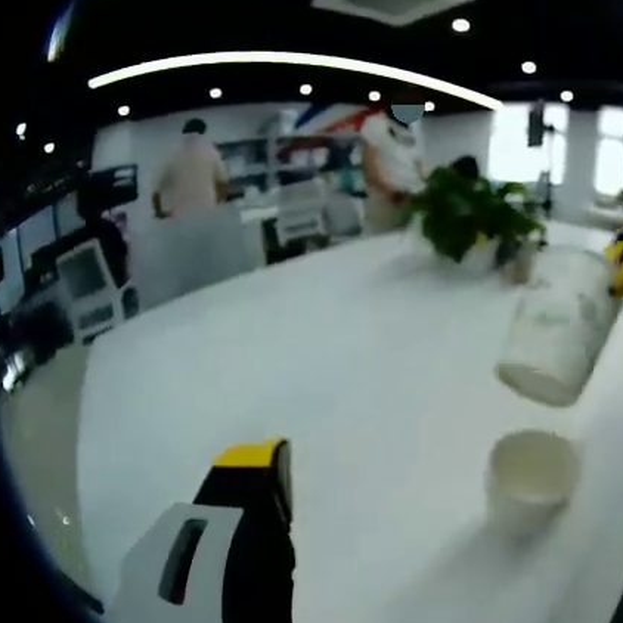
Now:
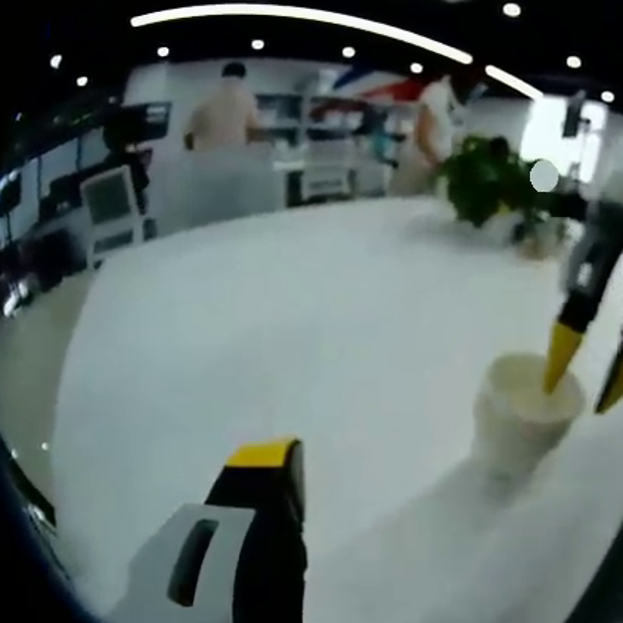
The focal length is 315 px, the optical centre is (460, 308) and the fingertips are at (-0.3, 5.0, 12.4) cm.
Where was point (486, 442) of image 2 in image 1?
[498, 509]
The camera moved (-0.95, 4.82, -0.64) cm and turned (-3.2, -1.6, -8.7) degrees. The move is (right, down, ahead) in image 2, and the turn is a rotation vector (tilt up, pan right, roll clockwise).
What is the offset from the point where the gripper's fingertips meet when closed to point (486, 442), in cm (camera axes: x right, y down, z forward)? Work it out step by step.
Match in image 1: (498, 509)
Lens distortion: too large to triangulate
Depth by eye ≈ 21.5 cm
Right of the camera ≈ 1.9 cm
Down from the camera ≈ 9.8 cm
Offset = (right, down, depth) − fingertips = (1.9, 9.8, 21.5) − (-0.3, 5.0, 12.4) = (2.2, 4.8, 9.1) cm
Between the fingers? no
